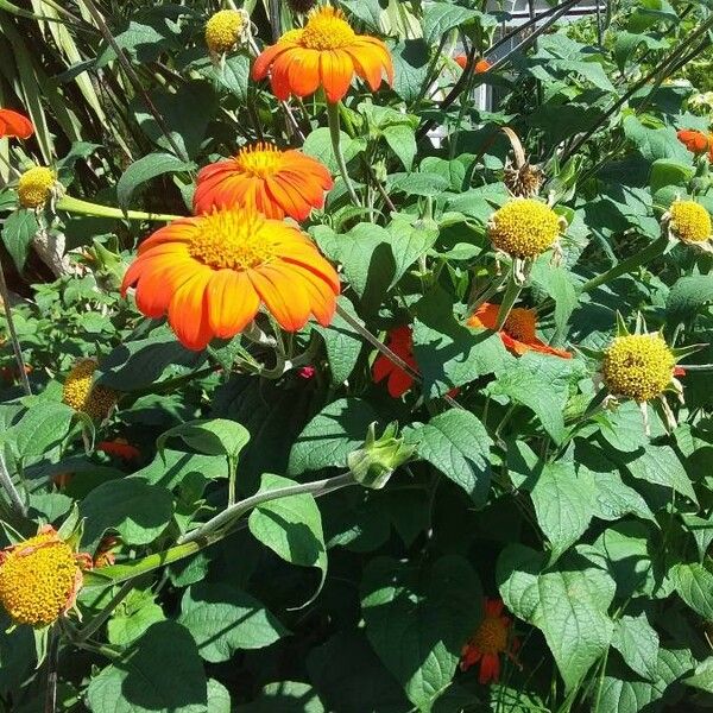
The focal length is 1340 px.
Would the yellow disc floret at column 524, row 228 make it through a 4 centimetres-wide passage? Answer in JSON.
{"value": true}
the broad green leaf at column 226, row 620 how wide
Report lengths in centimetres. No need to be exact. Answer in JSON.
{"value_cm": 3}
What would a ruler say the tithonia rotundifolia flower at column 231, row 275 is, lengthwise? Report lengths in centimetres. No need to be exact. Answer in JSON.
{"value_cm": 7}
